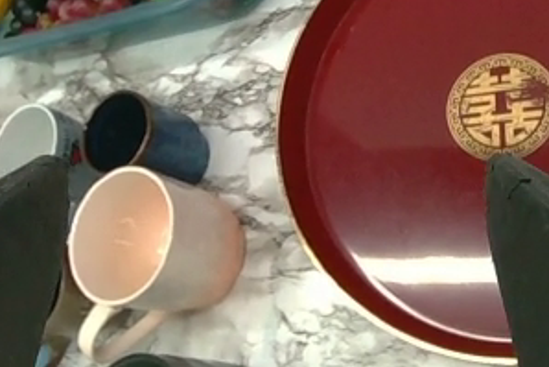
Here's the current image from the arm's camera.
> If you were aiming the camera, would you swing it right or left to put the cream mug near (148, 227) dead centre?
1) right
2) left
2
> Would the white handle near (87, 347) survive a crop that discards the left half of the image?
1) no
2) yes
1
